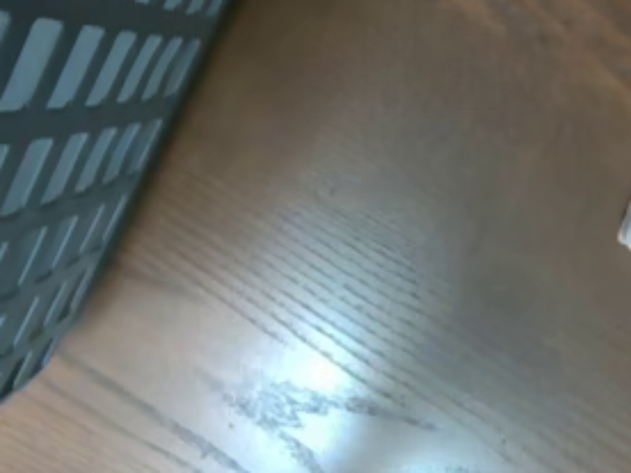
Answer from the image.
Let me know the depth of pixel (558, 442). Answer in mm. The camera is 354 mm from pixel (558, 442).
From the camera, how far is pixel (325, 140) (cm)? About 36.2 cm.
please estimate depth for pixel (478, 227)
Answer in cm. It's roughly 34.9 cm from the lens.
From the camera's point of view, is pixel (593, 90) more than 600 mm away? No.
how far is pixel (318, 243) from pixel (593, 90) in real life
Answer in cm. I'd say 14.9 cm.
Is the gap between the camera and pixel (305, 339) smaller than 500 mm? Yes.
